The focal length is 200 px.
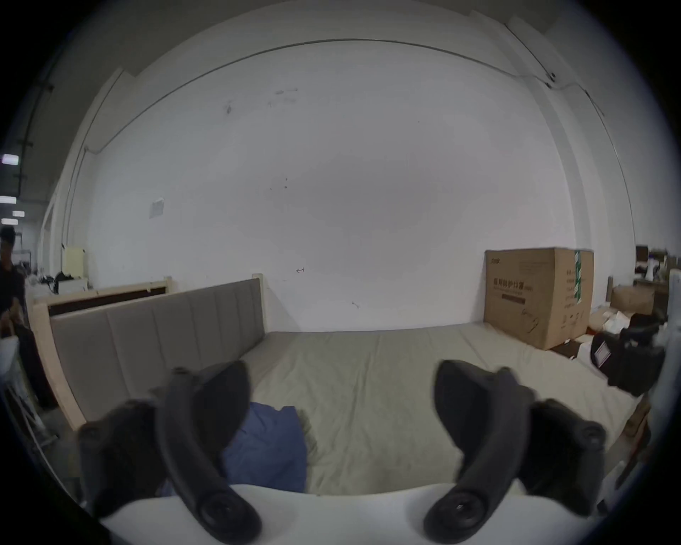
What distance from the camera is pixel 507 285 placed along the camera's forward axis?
94.2 cm

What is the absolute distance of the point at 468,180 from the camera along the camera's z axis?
44.24 inches

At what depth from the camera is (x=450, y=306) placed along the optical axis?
3.906 feet

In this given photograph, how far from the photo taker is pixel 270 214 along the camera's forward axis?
121.8 cm

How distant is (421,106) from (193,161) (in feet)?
6.158

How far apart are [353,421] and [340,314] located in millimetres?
791

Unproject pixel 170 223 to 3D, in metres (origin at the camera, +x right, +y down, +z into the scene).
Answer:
(-1.437, -0.419, 1.268)

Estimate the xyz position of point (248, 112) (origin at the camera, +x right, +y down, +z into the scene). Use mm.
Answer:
(-749, -1311, 1185)

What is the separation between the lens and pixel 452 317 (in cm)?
119.3

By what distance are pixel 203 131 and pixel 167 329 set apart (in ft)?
5.799

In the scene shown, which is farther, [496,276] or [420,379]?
[496,276]

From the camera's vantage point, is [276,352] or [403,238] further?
[403,238]

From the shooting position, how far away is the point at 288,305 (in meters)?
1.243

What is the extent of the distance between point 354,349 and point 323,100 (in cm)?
168.9

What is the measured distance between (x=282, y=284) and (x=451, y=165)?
138.9 centimetres

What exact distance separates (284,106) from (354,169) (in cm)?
81.7

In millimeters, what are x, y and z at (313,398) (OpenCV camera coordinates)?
(-87, 398, 557)

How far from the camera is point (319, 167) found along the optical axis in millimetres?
1182

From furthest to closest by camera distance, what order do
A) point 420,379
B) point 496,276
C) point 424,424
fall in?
point 496,276 → point 420,379 → point 424,424

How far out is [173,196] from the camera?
4.121 ft

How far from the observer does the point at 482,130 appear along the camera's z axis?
3.526 feet

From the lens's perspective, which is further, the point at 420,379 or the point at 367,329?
the point at 367,329

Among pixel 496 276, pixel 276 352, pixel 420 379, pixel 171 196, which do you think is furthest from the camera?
pixel 171 196
